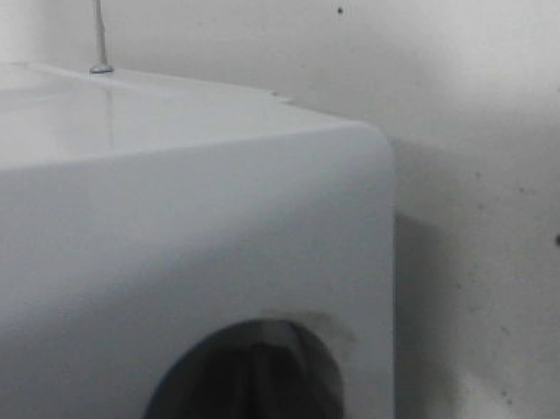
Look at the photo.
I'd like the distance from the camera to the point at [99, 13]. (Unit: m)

I'd estimate 0.352 m.

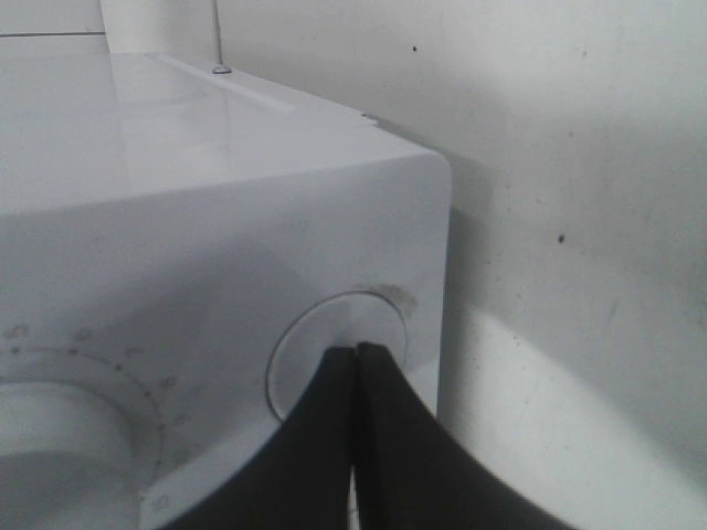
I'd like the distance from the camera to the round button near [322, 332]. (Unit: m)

I'd estimate 0.121 m.

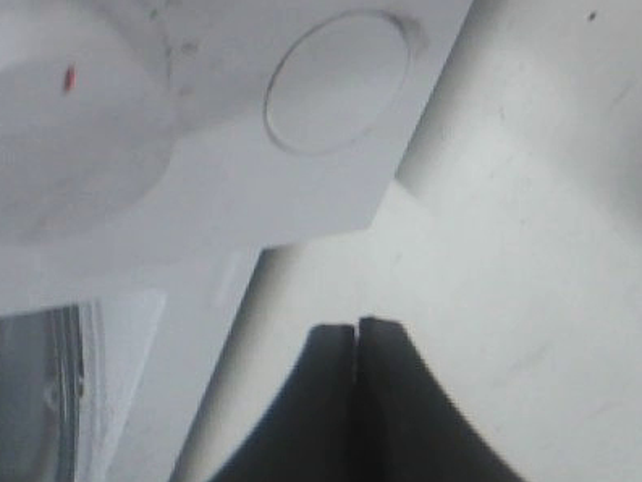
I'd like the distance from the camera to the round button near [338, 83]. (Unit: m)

I'd estimate 0.163 m.

